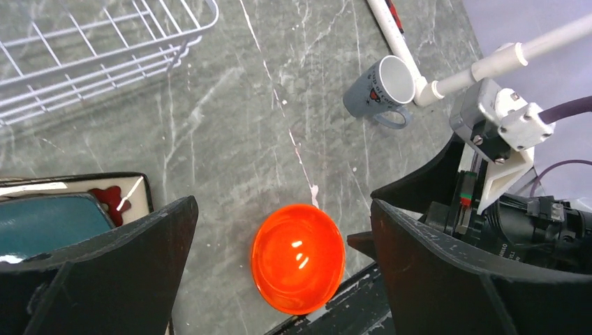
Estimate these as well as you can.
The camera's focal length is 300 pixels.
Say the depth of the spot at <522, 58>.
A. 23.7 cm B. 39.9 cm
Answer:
B. 39.9 cm
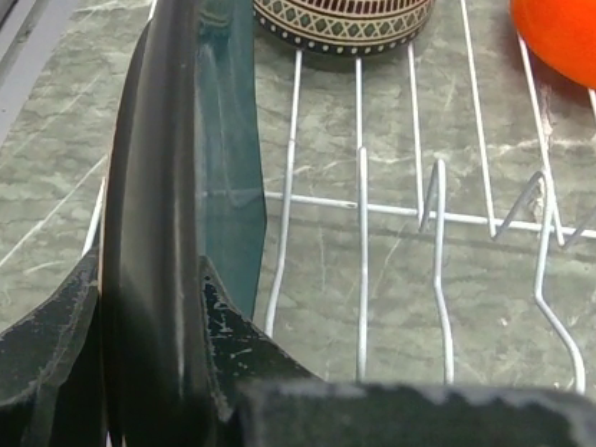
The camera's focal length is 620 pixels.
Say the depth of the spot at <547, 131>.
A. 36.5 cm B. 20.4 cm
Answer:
A. 36.5 cm
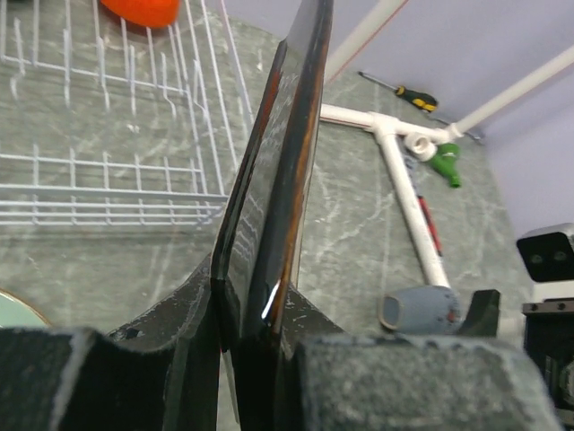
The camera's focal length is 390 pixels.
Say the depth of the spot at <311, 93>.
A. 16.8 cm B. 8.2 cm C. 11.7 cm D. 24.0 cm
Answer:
C. 11.7 cm
